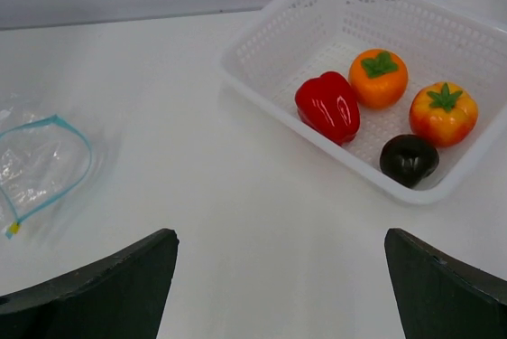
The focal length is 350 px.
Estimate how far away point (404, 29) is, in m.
0.51
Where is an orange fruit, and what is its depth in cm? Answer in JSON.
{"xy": [377, 72], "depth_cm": 46.4}
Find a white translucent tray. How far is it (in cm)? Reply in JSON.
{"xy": [341, 12], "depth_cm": 56.3}
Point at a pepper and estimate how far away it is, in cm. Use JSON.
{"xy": [326, 99], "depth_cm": 44.2}
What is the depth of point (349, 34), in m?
0.58
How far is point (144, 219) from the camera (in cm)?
48.8
